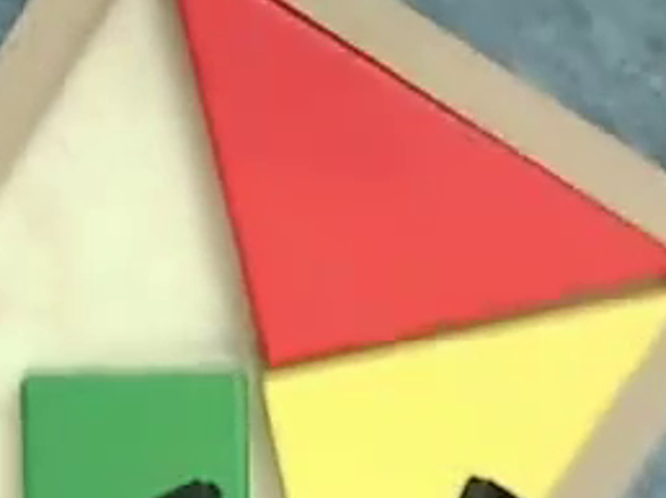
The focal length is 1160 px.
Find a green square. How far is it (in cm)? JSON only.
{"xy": [122, 458], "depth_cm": 18.5}
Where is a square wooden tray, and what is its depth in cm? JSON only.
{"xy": [52, 261], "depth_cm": 19.1}
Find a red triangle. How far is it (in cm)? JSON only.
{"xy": [388, 197], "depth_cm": 18.4}
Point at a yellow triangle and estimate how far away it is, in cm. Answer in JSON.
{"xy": [440, 429], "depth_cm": 18.7}
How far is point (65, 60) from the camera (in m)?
0.19
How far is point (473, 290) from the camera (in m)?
0.18
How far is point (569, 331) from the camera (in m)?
0.19
